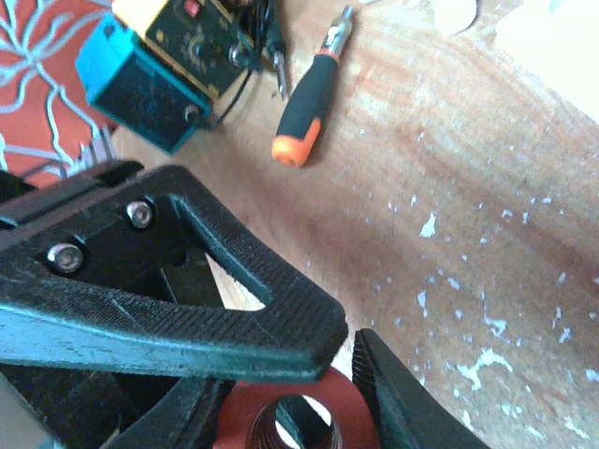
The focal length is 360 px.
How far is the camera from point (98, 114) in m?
0.602

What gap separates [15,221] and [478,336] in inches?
9.10

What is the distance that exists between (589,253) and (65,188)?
0.255 meters

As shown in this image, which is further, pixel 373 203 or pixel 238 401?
pixel 373 203

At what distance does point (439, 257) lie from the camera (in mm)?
247

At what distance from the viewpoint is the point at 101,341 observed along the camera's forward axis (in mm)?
69

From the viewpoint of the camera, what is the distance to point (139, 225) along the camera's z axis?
9.8cm

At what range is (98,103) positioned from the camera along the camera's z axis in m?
0.389

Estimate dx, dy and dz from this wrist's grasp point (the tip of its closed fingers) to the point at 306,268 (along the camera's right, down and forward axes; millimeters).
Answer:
(7, 5, 203)

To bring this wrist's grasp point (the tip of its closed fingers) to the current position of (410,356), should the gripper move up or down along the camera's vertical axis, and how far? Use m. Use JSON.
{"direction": "down", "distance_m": 0.053}

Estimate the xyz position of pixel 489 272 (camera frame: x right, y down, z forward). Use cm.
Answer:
(12.1, 3.1, 22.7)

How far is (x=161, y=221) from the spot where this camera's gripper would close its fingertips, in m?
0.052

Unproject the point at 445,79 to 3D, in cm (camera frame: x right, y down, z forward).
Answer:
(12.2, -11.7, 29.7)

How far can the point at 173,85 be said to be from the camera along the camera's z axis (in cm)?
41.5

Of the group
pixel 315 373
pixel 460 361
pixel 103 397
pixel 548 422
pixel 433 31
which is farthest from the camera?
pixel 433 31

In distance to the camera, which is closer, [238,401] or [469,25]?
[238,401]

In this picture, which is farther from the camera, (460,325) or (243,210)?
(243,210)

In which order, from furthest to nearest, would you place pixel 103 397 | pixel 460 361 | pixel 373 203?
1. pixel 373 203
2. pixel 460 361
3. pixel 103 397

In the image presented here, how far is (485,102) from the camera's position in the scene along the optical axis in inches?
10.68

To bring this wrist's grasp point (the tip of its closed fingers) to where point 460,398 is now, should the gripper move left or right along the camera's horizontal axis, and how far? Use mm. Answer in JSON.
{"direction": "right", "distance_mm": 95}

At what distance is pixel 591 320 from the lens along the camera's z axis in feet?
0.633

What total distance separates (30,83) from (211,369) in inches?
25.24

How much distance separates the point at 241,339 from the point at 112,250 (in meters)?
0.047

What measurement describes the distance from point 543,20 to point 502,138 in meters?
0.088

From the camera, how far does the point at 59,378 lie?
0.319ft

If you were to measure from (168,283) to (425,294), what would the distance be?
7.21 inches

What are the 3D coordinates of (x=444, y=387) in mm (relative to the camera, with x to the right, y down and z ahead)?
(89, 99, 216)
